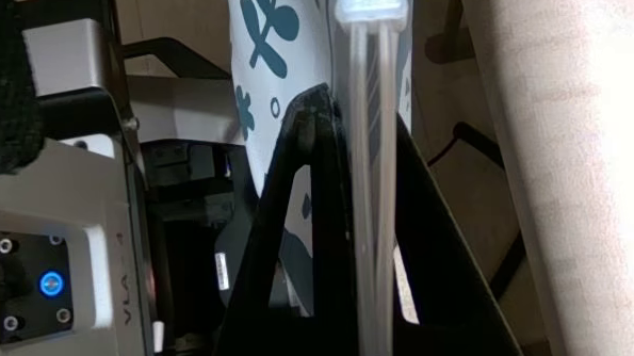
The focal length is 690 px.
sensor-to-point at (118, 197) distance (mm) ... 473
the point at (37, 248) vs the point at (549, 267) depth delta (mm) ... 203
camera range to the point at (43, 267) (mm) ... 491
the point at (199, 17) depth beyond the point at (150, 285) (mm) ... 663
depth to the point at (578, 252) (mm) ... 268
est. distance the point at (199, 17) to the point at (37, 248) (mm) ... 759
